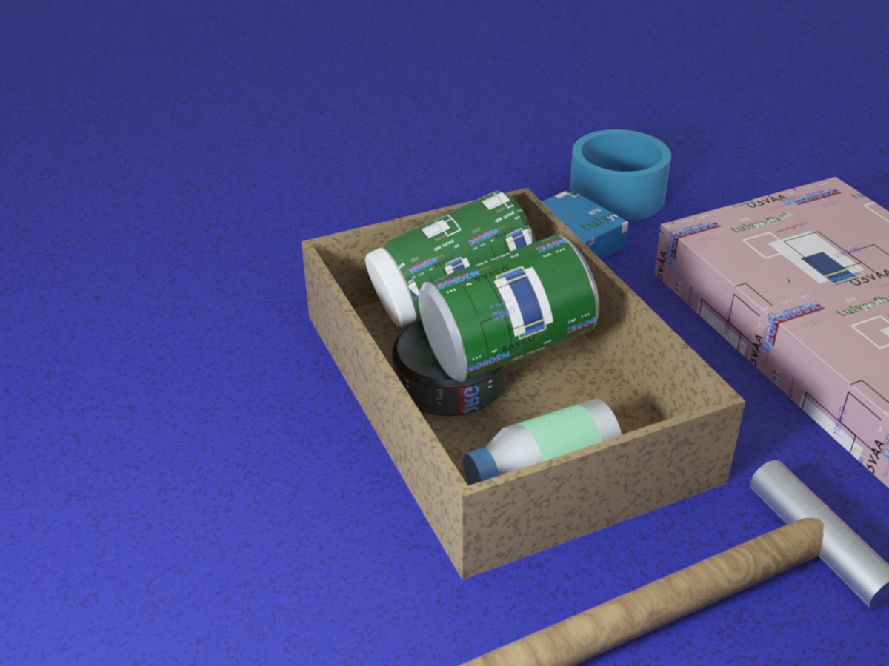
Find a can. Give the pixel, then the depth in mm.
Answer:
[509,307], 713 mm

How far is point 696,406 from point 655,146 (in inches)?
14.63

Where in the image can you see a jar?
(444, 250)

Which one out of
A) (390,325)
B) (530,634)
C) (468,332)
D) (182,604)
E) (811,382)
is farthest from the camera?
(390,325)

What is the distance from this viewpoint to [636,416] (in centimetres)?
77.5

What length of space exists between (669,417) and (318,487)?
0.837 feet

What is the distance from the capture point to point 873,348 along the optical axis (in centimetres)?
75.7

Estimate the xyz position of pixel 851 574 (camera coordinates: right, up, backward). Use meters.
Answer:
(0.246, -0.146, -0.640)

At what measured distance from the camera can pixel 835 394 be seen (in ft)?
2.443

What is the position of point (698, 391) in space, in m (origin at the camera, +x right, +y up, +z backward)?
(0.172, -0.039, -0.717)

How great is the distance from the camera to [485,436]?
76.0 centimetres

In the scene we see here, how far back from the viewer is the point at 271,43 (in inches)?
52.53

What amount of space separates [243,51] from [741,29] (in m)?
0.635

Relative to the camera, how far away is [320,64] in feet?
4.209

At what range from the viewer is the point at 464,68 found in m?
1.270

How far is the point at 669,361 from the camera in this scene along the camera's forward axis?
0.742 meters

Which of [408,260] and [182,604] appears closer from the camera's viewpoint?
[182,604]

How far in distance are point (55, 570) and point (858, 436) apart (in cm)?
54.3

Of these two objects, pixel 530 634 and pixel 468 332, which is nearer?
pixel 530 634
